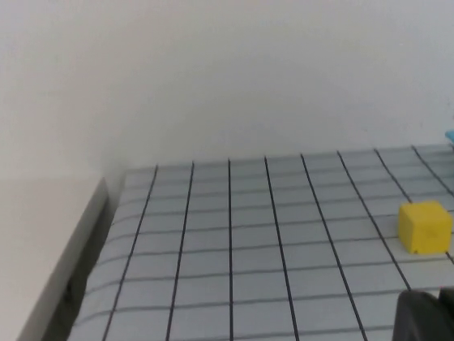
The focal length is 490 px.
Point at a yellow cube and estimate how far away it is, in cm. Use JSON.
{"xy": [424, 226], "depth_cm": 46.0}
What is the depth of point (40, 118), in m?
0.696
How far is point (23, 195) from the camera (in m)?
0.690
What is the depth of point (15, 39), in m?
0.645
